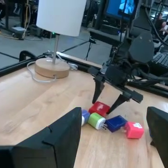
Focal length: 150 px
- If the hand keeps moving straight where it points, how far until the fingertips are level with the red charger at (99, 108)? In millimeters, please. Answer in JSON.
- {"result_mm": 281}
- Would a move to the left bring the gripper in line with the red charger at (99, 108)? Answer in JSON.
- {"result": true}
